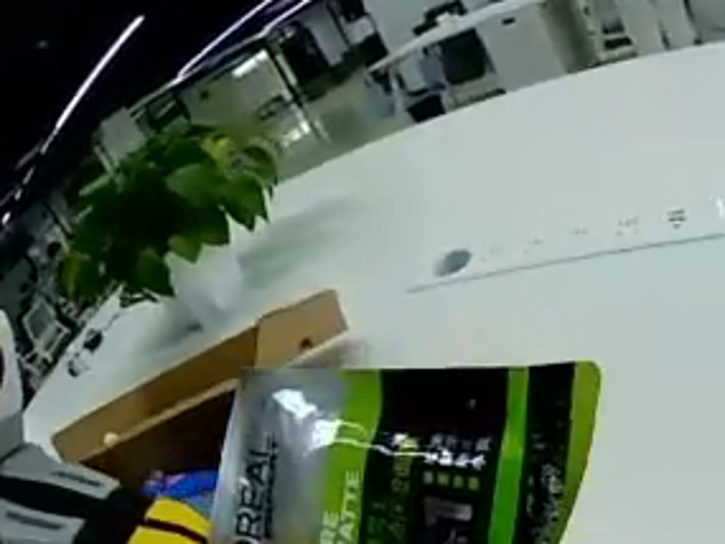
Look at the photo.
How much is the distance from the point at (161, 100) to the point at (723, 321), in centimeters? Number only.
696.6

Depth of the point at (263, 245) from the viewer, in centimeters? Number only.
98.0

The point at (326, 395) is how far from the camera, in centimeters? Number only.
18.1

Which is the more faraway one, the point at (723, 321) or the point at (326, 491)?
point at (723, 321)

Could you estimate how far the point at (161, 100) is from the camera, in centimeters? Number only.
623.0

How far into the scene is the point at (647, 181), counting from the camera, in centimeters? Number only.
44.7

